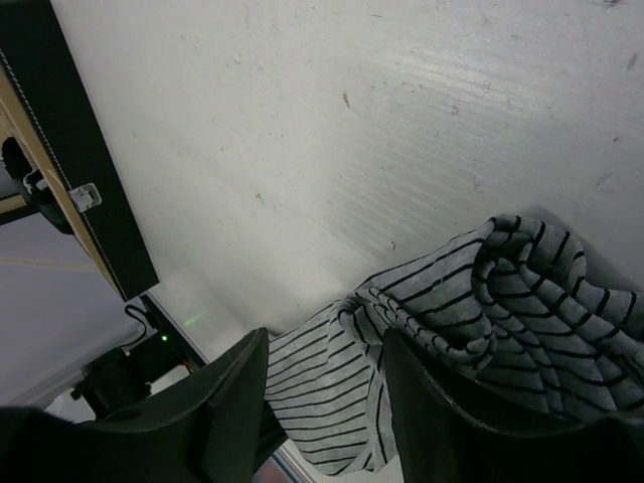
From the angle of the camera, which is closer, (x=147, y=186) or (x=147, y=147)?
(x=147, y=147)

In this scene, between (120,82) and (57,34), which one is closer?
(120,82)

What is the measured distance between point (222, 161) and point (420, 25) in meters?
0.14

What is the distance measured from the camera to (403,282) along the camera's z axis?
0.13 m

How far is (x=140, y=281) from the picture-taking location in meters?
0.50

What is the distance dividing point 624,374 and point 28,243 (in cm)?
81.0

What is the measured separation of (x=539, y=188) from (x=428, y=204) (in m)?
0.04

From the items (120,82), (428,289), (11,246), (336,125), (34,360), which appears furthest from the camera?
(34,360)

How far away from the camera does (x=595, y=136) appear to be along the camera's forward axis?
0.272ft

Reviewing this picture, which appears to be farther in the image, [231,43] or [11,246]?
[11,246]

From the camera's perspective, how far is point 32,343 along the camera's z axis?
76.1 cm

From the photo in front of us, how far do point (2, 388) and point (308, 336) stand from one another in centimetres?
86.4

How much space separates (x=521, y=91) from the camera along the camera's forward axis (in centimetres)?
8.9

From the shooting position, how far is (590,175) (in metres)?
0.09

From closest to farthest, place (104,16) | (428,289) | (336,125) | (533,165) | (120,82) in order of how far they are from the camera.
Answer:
(533,165) < (428,289) < (336,125) < (104,16) < (120,82)

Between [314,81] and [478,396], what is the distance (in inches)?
4.29

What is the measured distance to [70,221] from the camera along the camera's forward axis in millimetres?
454

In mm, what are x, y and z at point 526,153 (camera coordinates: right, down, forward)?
(47, -23, 95)

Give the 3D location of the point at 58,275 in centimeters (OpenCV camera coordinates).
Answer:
(-50.6, 5.1, 73.0)

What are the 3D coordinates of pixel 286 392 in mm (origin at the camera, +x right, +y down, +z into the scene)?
(-25, 82, 223)

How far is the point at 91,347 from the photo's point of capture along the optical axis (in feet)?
2.86

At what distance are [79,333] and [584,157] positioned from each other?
968mm

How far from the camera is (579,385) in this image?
3.89 inches
